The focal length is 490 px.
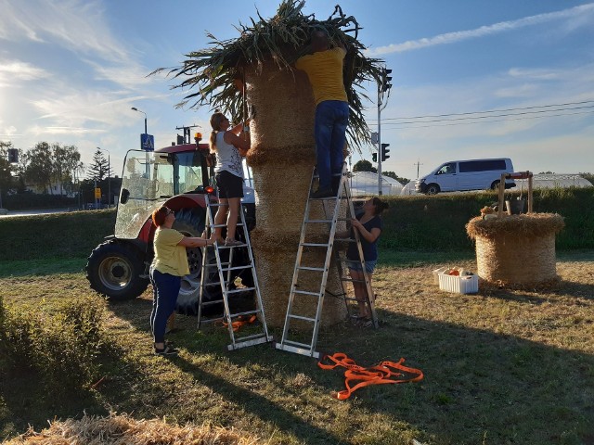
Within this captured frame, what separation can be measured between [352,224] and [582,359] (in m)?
2.81

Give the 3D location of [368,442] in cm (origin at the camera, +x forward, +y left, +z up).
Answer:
(347, -51, -156)

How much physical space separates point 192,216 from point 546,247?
587 cm

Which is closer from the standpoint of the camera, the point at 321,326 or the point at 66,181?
the point at 321,326

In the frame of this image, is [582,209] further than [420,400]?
Yes

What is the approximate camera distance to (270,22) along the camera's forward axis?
600cm

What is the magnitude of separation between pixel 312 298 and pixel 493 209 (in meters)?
4.61

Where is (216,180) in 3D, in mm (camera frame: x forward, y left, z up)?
(6227, 1023, 538)

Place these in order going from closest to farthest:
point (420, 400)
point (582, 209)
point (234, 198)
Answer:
point (420, 400) → point (234, 198) → point (582, 209)

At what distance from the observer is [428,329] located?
6.14 metres

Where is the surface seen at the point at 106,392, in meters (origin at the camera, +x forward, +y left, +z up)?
(4.57, 1.78, -1.59)

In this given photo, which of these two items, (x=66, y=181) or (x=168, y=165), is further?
(x=66, y=181)

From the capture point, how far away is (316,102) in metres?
6.00

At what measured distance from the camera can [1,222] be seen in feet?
60.1

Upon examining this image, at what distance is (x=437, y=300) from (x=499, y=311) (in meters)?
1.10

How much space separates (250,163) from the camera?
6395mm

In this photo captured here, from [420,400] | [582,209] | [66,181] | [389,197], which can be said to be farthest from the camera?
[66,181]

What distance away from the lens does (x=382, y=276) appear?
34.3 ft

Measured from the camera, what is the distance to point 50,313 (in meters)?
6.48

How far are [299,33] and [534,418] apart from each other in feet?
15.4

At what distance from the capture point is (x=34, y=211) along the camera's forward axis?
151 ft

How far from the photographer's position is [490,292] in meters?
8.18

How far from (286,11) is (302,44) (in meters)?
0.51
